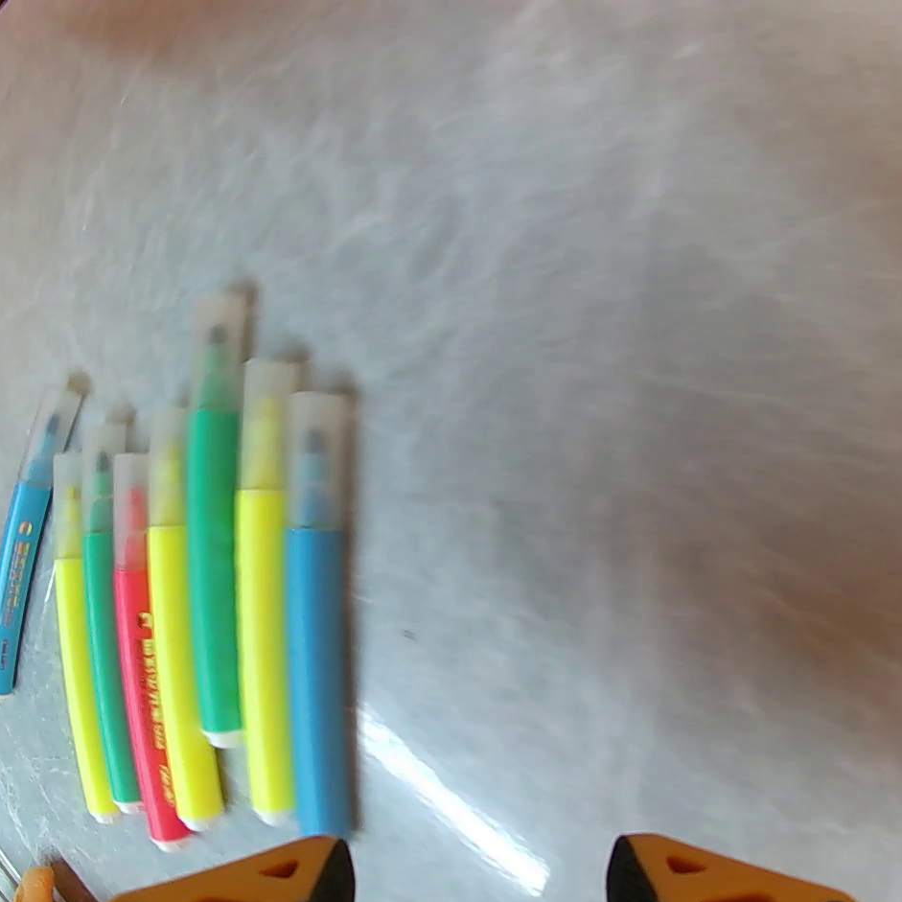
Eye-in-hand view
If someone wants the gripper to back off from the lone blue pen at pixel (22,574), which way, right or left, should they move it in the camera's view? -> right
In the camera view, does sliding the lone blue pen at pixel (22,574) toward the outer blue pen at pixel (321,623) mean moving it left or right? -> right
